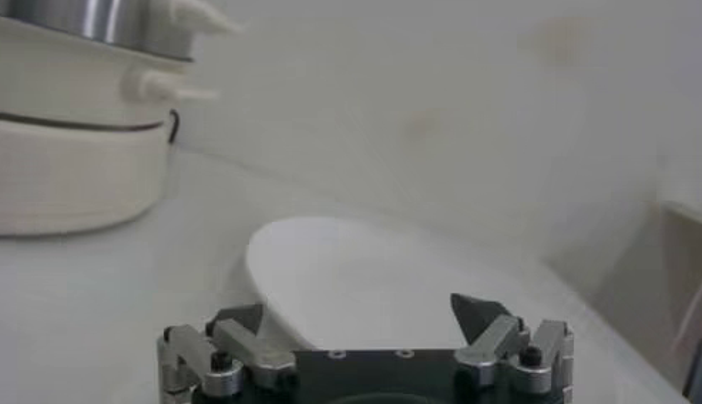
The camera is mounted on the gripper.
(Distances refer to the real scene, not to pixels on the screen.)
Tell me how far it is between the spot at pixel <661, 51> and the spot at pixel <573, 27>. Round it.
Answer: 0.13 metres
Give me the range from the camera to the spot at pixel <557, 114>. Round it.
Answer: 0.70 metres
So how far away from us is the spot at pixel <103, 195> in this picture? Round it.
Answer: 0.36 metres
Depth of the spot at pixel <573, 27> from the viewer? Round it.
Answer: 0.67 metres
